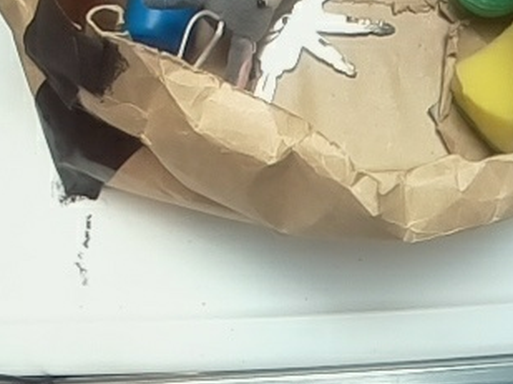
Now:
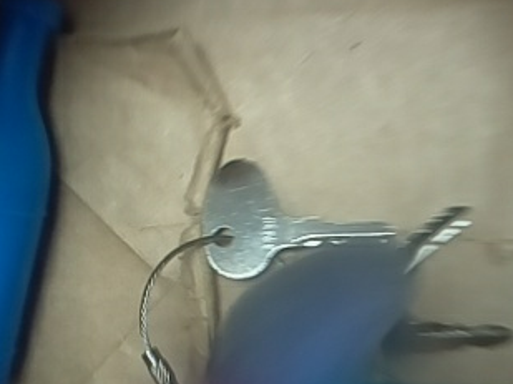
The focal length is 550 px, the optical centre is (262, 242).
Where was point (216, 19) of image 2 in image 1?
out of view
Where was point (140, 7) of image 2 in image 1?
out of view
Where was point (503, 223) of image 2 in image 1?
out of view
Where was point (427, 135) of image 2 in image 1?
out of view
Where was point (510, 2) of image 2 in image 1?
out of view
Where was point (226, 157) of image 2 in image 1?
out of view
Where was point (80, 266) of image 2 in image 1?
hidden
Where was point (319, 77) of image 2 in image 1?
out of view
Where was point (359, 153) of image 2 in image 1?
out of view
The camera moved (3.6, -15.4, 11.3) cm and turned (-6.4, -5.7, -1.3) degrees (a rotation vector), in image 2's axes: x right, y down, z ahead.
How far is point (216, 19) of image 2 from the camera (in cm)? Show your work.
Same point in image 1: out of view, so can't triangulate
Estimated depth ≈ 14.7 cm
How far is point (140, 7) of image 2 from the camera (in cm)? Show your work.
Same point in image 1: out of view, so can't triangulate
Estimated depth ≈ 14.7 cm
